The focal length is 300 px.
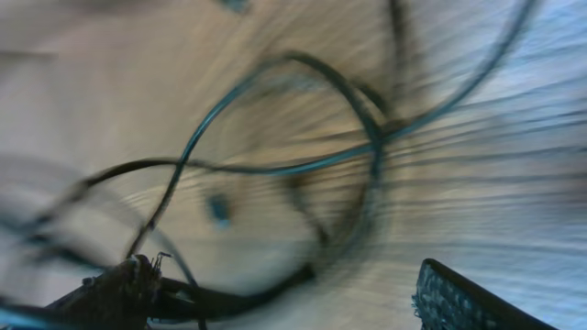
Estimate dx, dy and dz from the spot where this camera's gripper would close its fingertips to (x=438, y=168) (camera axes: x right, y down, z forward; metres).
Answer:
(0.070, -0.033, 0.044)

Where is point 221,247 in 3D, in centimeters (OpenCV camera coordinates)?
(-7.0, 8.6, 30.1)

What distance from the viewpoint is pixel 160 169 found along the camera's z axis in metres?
0.377

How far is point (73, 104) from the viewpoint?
26.12 inches

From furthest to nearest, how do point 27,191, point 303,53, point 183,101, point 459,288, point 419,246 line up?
point 27,191
point 183,101
point 303,53
point 419,246
point 459,288

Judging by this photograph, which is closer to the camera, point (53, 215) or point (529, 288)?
point (529, 288)

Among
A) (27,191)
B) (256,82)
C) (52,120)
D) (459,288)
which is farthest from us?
(52,120)

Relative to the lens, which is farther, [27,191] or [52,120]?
[52,120]

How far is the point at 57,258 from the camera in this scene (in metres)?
0.701

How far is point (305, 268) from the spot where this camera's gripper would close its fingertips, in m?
0.129

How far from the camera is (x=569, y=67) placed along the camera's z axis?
4.04 inches

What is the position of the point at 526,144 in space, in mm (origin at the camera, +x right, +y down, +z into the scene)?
(92, -7, 115)

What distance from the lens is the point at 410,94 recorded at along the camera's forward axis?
142 millimetres

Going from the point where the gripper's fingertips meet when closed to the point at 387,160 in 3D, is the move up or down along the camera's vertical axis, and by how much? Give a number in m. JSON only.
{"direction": "up", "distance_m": 0.036}

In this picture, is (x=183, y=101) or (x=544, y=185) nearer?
(x=544, y=185)

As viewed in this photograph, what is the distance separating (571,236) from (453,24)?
0.094m

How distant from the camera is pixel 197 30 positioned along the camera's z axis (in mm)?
261

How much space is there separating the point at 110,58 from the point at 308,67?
387 mm

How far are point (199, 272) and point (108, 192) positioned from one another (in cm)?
35.3

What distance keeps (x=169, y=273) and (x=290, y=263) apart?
274 millimetres

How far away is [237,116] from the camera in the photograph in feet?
0.794

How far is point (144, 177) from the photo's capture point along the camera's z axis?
1.393 feet

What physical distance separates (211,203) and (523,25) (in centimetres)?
26.8

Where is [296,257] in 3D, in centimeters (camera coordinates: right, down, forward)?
(0.4, 7.0, 22.2)

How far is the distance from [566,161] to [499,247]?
4.3 centimetres

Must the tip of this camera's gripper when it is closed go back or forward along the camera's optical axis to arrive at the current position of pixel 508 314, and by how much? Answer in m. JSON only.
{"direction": "back", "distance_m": 0.034}

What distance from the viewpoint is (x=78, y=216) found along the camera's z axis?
2.423ft
